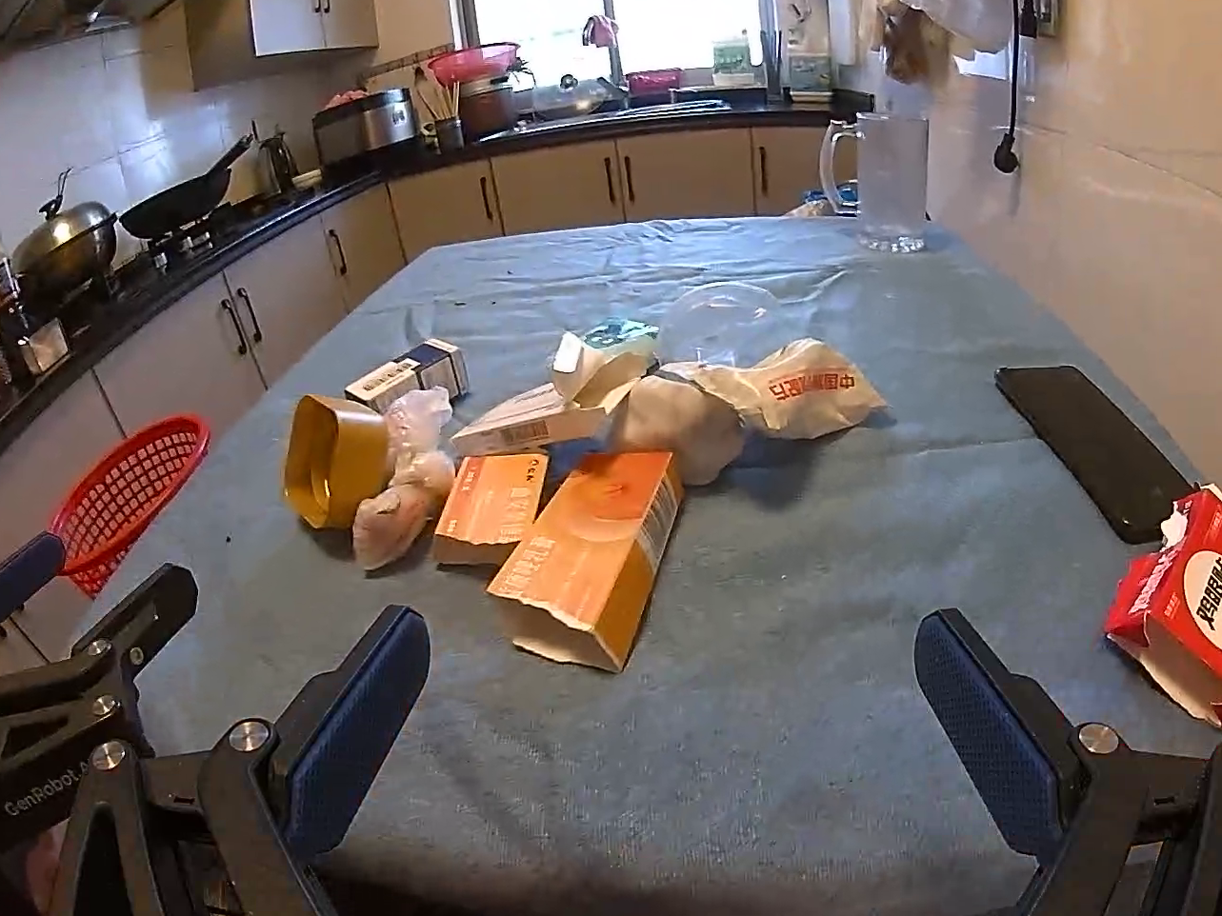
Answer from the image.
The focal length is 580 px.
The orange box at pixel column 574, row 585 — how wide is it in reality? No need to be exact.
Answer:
Roughly 5 cm.
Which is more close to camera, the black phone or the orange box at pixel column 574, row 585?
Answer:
The orange box.
